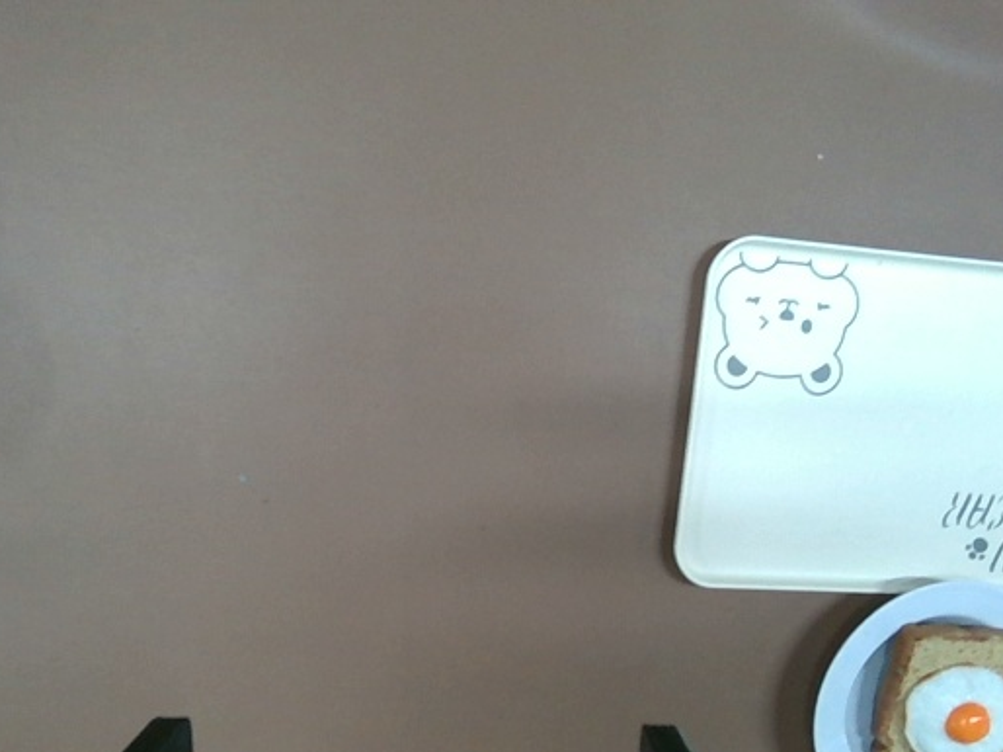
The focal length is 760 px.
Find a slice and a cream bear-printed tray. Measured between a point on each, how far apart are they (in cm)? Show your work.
Slice: at (929, 649), depth ~ 58.5 cm
Cream bear-printed tray: at (884, 424), depth ~ 59.5 cm
Gap across the image ~ 17.8 cm
Depth gap = 59.5 - 58.5 = 1.0 cm
Distance = sqrt(gap across the image**2 + depth gap**2) = sqrt(17.8**2 + 1.0**2) = 17.8 cm
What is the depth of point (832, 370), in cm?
58.3
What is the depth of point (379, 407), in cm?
55.0
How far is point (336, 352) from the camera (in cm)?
54.1
